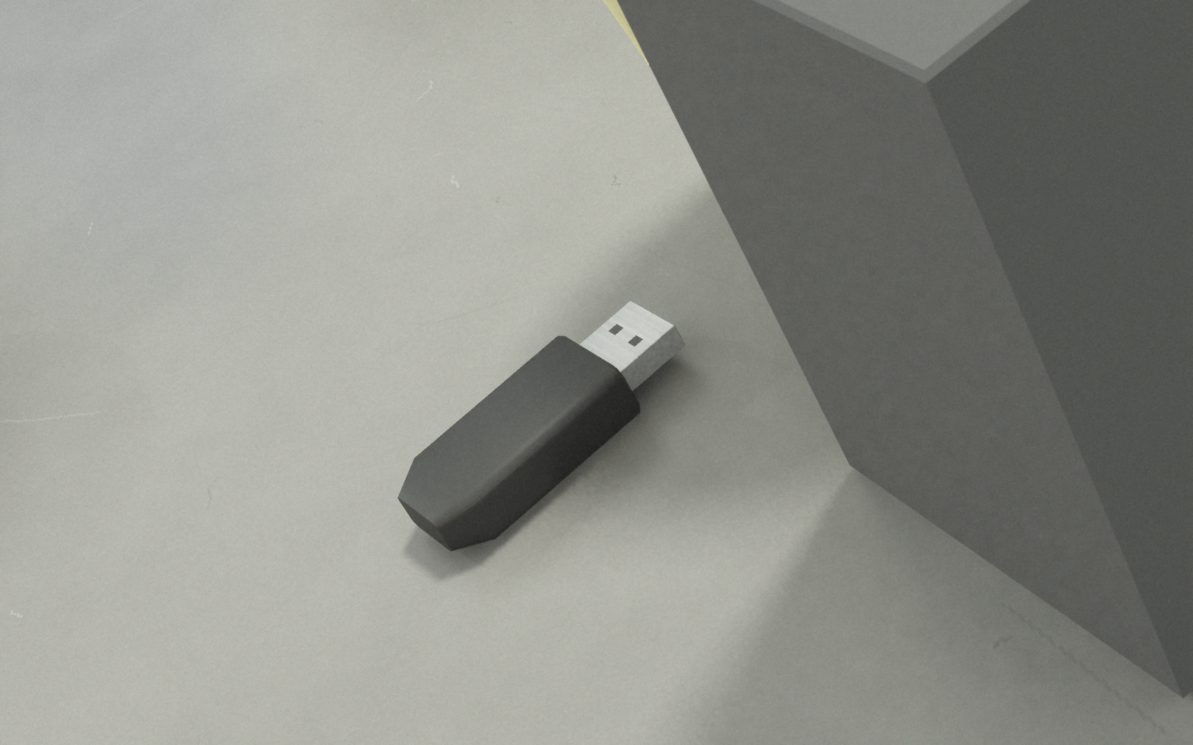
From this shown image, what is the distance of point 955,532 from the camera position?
34.0 centimetres

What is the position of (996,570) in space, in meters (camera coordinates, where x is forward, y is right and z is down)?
(0.336, 0.052, 0.026)

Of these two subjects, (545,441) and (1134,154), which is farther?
(545,441)

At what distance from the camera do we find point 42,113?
54.2 cm

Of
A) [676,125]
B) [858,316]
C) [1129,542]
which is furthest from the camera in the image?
[676,125]

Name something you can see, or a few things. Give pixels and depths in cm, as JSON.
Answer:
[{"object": "USB stick", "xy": [535, 429], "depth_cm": 38.1}]

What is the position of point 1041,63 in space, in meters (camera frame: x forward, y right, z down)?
(0.257, 0.044, -0.031)

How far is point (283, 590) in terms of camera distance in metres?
0.39

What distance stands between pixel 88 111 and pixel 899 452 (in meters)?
0.25

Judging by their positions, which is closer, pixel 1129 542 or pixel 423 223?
pixel 1129 542

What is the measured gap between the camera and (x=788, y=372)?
38.2 centimetres

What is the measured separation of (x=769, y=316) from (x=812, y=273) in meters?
0.07

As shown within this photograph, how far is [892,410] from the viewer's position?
328mm

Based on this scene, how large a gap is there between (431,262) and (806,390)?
9.0 centimetres

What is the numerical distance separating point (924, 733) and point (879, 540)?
36mm

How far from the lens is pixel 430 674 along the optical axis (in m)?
0.37

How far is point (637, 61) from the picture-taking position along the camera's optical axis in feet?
1.51

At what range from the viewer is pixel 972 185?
0.26m
